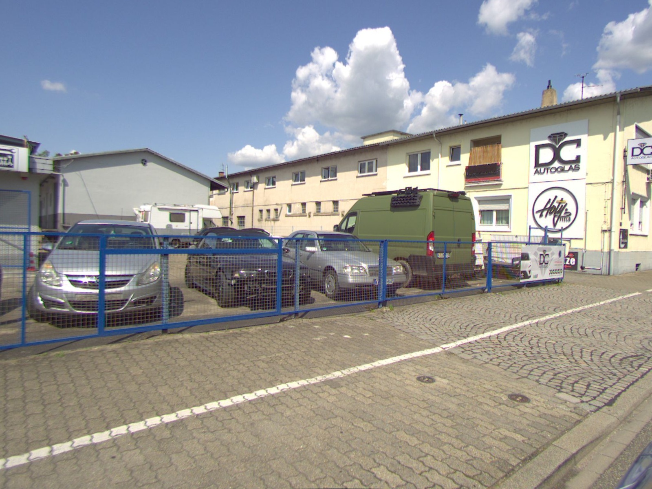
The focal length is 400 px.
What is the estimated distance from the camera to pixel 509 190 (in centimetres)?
1992

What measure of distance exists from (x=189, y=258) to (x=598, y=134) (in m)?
18.4

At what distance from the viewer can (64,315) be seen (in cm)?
542

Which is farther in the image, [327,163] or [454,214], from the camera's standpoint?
[327,163]

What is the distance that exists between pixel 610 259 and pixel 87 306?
18666mm

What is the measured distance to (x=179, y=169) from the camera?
33705 millimetres

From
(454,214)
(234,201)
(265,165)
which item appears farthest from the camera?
(234,201)

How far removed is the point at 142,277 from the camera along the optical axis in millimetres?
5876

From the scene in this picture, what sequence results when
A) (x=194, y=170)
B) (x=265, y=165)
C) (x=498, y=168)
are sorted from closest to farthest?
1. (x=498, y=168)
2. (x=194, y=170)
3. (x=265, y=165)

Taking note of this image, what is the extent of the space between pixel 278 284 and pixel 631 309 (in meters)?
7.42

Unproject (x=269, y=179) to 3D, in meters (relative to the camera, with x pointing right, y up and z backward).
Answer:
(-5.34, 6.07, -38.99)

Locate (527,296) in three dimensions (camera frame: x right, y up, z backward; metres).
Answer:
(4.85, -1.21, -9.59)

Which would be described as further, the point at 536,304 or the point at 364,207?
the point at 364,207

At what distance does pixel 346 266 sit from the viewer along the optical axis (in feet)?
27.5

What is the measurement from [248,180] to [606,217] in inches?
1284

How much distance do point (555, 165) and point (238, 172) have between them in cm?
3100

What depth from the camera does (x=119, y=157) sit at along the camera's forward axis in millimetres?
30925

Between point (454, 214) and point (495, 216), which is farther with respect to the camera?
point (495, 216)

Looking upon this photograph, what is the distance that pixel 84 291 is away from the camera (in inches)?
212

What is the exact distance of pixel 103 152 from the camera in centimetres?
2988

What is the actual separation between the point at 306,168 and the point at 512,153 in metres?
17.7

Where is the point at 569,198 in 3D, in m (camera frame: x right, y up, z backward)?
(10.92, 1.98, -17.72)

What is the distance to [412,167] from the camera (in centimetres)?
2547
